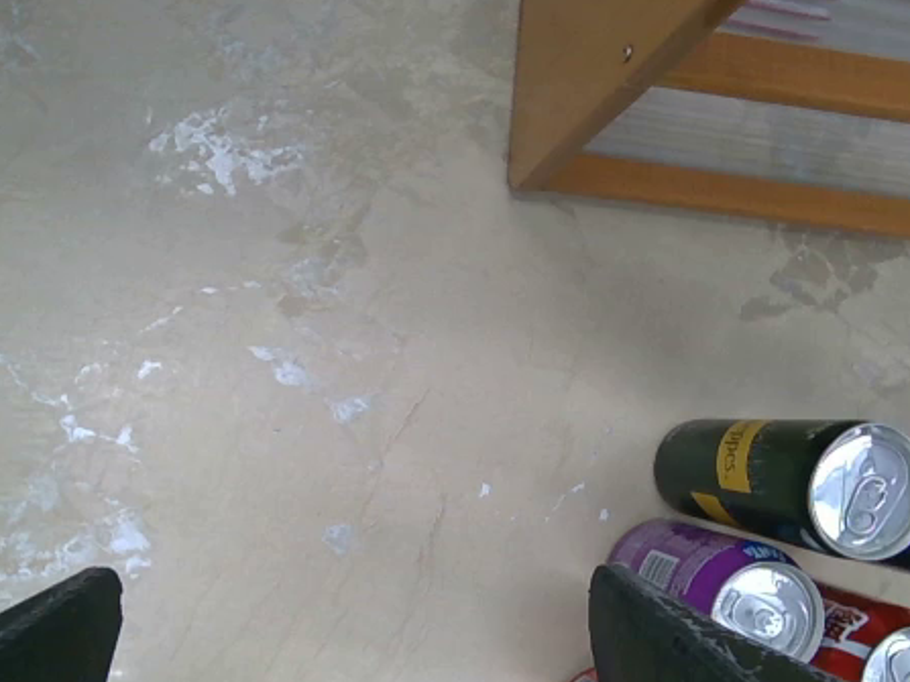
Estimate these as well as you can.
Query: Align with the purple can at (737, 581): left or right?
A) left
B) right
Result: B
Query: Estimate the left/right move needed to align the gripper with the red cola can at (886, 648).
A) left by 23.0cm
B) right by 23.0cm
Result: B
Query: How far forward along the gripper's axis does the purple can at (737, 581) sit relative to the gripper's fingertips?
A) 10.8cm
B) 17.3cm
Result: A
